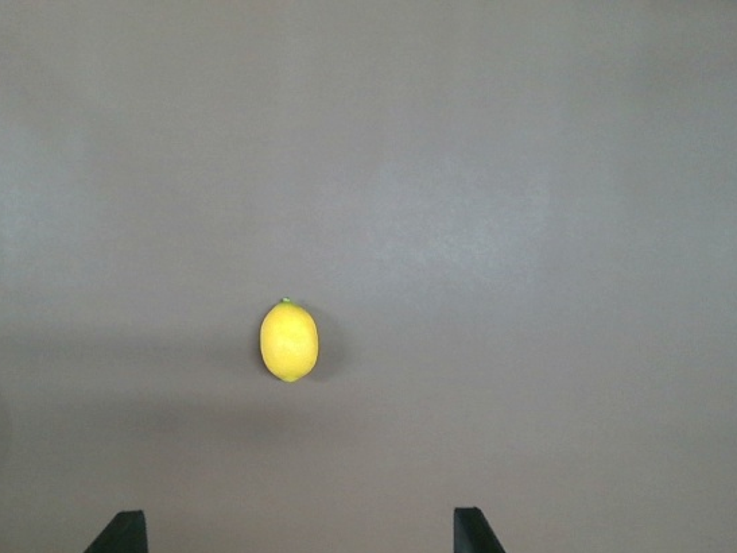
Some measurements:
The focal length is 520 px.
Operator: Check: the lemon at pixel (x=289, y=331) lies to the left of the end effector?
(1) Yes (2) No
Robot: (1)
